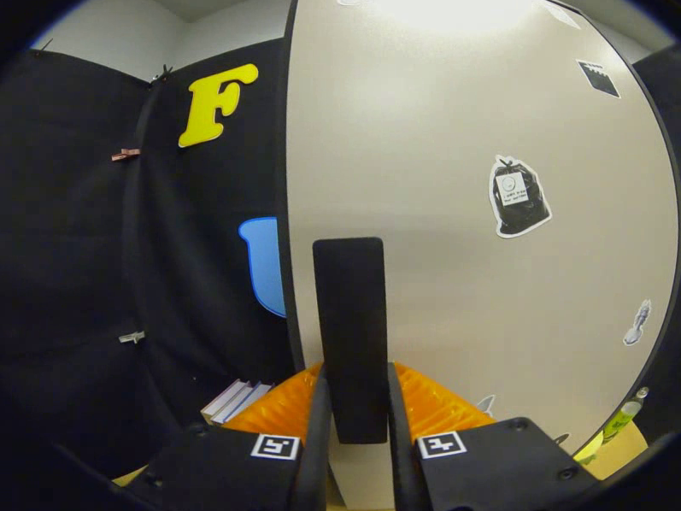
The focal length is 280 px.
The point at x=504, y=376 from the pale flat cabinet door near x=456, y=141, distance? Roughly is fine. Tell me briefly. Close to 0.17 m.
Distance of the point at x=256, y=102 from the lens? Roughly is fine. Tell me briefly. Around 0.63 m.
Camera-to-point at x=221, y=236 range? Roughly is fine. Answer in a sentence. Its depth is about 0.68 m.
